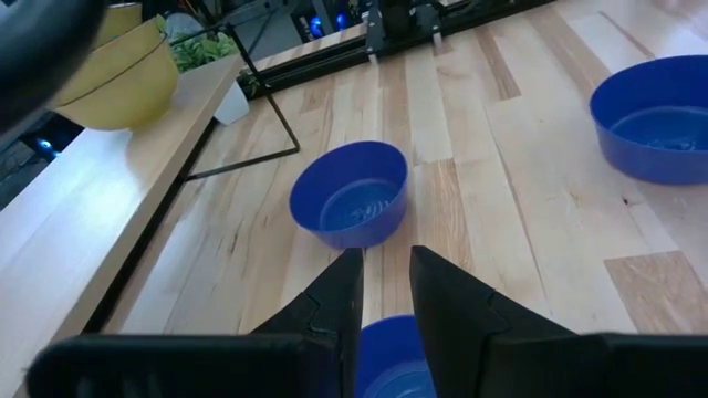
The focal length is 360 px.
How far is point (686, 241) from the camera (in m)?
0.247
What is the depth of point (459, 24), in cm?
57.4
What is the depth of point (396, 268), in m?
0.318
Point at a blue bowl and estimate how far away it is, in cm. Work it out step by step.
Position in the image: (347, 195)
Endpoints: (291, 195), (406, 195)
Size in the image = 406 - 291 = 115 px
Actual size ≈ 11.7 cm
Distance from the camera = focal length × actual size / size in the image = 360 × 11.7 / 115 = 36.6 cm
